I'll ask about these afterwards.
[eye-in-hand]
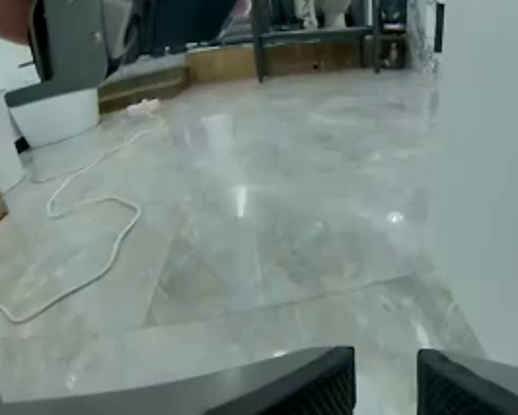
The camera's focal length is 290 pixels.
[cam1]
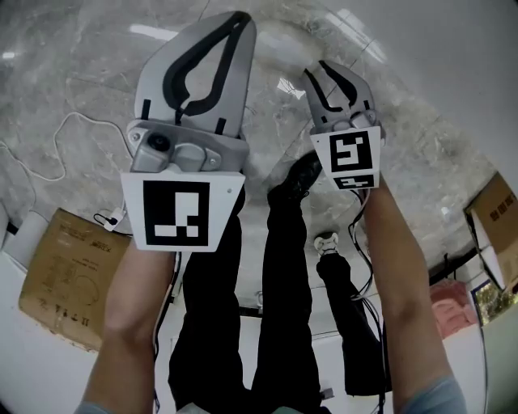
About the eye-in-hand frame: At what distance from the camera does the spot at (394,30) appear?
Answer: 2.53 metres
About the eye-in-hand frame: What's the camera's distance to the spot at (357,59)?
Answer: 2.58 metres
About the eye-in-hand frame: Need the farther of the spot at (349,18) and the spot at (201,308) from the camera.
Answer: the spot at (349,18)
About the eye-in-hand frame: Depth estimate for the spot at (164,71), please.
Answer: 2.82 metres
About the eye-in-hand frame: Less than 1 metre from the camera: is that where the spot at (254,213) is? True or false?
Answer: true
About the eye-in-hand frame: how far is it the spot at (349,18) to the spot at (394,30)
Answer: 0.51 metres
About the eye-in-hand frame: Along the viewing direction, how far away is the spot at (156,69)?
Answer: 2.83 metres
